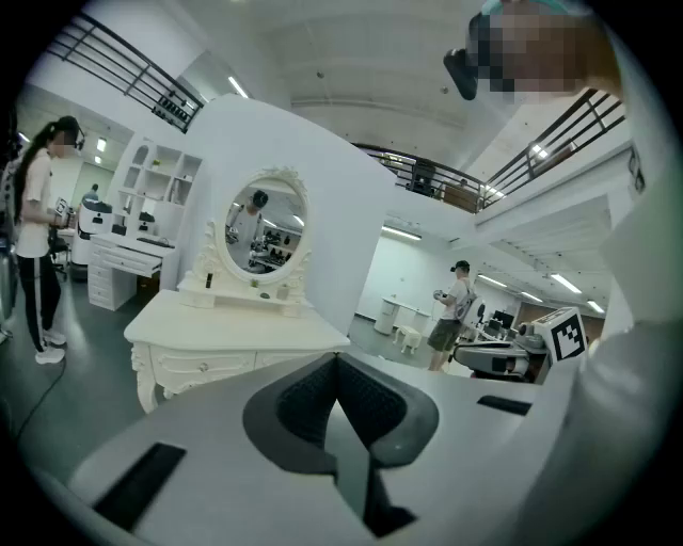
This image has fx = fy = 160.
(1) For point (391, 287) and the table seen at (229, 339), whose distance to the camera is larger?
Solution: point (391, 287)
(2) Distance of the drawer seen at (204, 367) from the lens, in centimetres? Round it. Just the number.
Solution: 42
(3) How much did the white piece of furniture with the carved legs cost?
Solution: Can't tell from the photo.
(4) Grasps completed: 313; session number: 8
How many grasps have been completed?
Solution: 313 grasps
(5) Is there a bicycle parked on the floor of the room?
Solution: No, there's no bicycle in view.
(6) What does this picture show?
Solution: A fisheye view past a gripper's dark jaws shows a large white room with ornate furniture, desks, shelves, an upper railing and several people.
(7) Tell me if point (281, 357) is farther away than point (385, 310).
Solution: no
